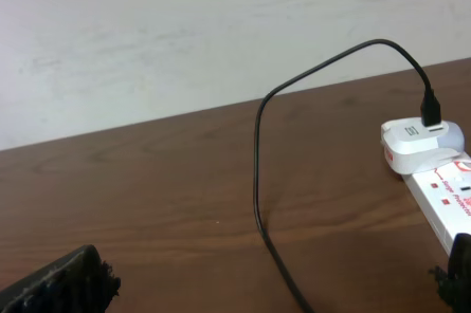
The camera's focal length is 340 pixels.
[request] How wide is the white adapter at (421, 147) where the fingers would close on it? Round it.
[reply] roughly 7cm
